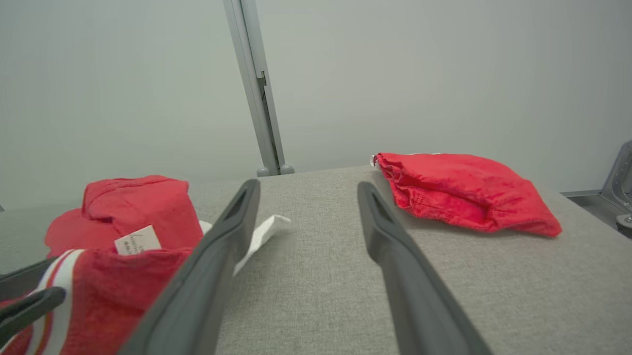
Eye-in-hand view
For the surface at (344, 233) versus the surface at (397, 72), closer to the camera is the surface at (344, 233).
The distance of the small white label at (137, 239) from the surface at (440, 206) is about 262 mm.
Of the two, the surface at (282, 295) and the small white label at (137, 239), the farther is the surface at (282, 295).
The depth at the surface at (467, 12) is 522 mm.
The estimated depth of the surface at (485, 323) from the camera is 175 mm.
The depth of the surface at (493, 299) is 190 mm.
Seen from the camera, the surface at (440, 206) lies at a depth of 249 mm.
